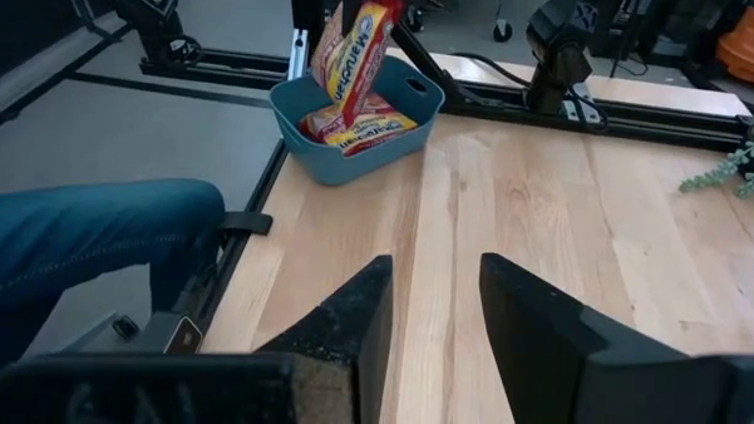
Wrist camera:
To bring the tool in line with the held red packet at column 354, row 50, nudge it left.
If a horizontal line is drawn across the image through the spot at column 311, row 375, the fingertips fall above it.
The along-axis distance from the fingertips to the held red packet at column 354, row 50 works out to 38 cm.
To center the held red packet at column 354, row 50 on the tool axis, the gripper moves 6 cm to the left and 5 cm up.
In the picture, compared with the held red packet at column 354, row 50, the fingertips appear lower.
